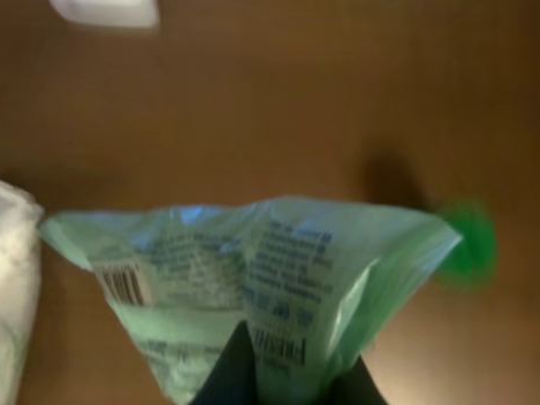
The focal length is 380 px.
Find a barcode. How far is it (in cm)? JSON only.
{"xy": [120, 276], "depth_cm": 12.0}
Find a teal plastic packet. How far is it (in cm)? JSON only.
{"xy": [306, 266], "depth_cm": 7.4}
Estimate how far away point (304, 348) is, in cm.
6.9
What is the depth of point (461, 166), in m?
0.43
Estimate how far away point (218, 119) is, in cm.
38.0
